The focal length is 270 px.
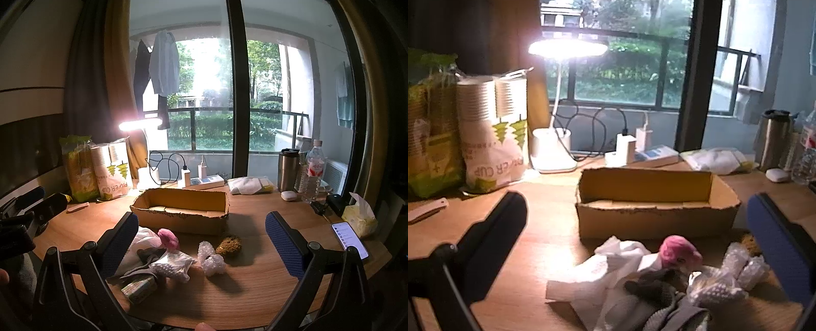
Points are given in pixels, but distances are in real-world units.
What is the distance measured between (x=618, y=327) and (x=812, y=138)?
60.9 centimetres

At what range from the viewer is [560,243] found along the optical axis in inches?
15.35

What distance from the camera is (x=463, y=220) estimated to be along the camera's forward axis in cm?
39.0

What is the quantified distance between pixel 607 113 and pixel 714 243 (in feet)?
1.710

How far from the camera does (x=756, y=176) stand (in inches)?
25.01

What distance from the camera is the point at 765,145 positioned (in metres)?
0.639

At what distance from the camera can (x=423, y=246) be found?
31.3cm

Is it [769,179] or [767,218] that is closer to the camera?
[767,218]

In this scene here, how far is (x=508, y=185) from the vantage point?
0.518 meters

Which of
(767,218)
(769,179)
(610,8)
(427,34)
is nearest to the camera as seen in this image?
(767,218)

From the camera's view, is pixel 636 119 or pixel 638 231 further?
pixel 636 119

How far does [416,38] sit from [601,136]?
574 mm

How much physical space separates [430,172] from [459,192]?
0.072 metres

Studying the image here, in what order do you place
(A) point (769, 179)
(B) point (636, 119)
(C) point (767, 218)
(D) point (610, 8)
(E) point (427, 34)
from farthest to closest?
(B) point (636, 119), (D) point (610, 8), (A) point (769, 179), (E) point (427, 34), (C) point (767, 218)

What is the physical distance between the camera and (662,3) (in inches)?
26.32

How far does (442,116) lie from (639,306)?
1.409 ft

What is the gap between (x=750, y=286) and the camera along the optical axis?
0.985 ft

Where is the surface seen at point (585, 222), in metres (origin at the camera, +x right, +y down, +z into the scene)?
(-0.040, 0.085, 0.387)

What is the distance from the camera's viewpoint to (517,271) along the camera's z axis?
323 millimetres

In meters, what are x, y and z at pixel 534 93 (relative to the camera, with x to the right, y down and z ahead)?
(-0.186, -0.167, 0.595)

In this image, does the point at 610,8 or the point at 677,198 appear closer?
the point at 677,198

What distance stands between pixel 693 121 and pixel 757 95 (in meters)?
1.809

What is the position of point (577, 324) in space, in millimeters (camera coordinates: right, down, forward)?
(-43, 186, 265)
